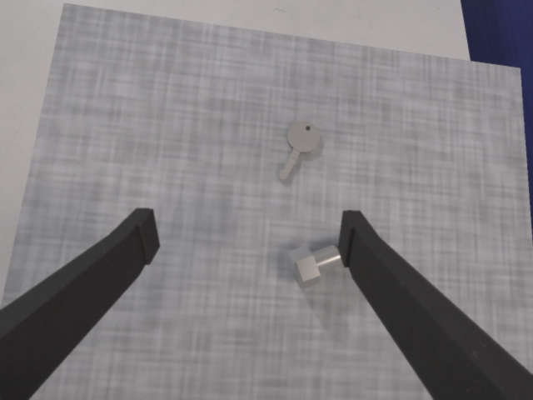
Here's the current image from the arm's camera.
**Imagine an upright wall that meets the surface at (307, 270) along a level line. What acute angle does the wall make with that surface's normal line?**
0 deg

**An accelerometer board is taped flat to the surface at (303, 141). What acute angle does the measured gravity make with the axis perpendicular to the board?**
0 deg

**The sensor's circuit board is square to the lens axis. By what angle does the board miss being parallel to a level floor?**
11 deg

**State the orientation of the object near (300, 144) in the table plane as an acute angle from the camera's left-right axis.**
53 deg

